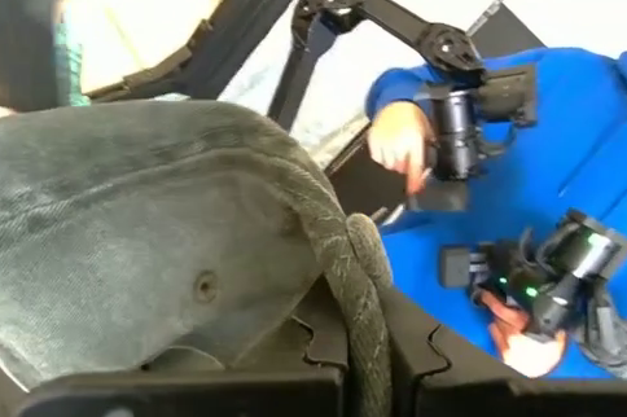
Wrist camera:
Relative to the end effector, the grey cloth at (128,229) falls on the left.
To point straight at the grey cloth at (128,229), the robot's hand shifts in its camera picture up.
